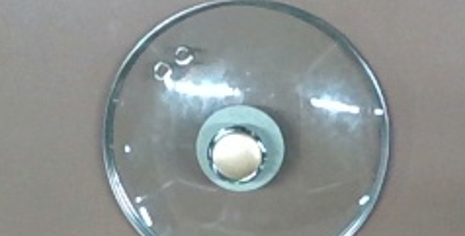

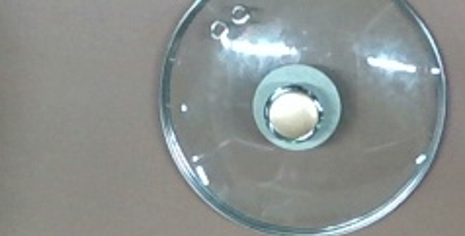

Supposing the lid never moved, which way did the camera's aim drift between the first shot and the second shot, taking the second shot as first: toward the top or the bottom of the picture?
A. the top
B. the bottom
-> A
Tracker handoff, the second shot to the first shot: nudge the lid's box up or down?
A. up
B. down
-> B
